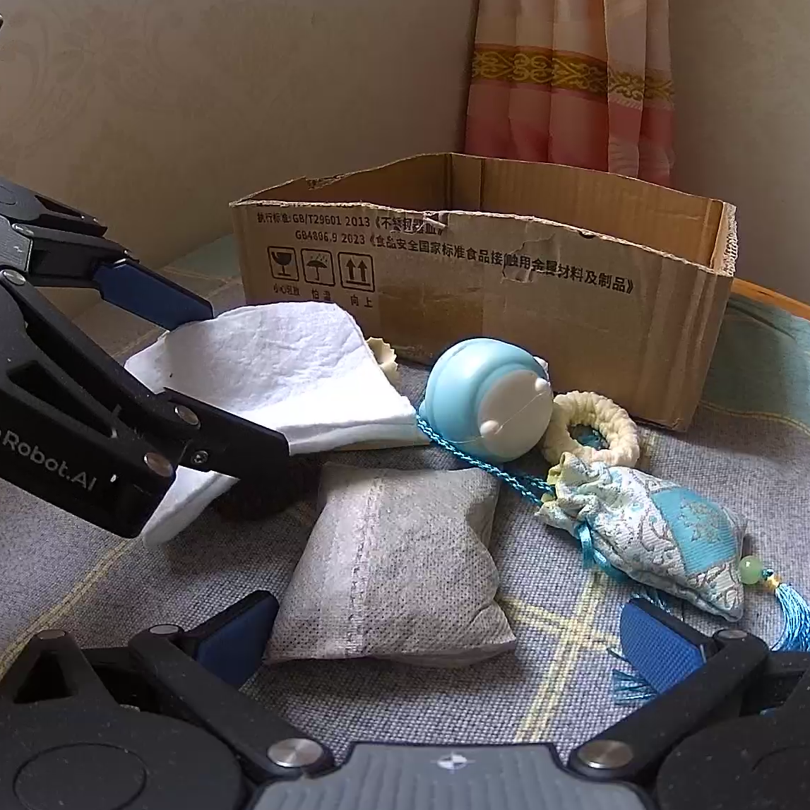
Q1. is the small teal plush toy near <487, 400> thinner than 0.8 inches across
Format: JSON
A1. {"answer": false}

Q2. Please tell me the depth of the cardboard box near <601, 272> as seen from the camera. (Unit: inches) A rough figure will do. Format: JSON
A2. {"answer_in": 7}

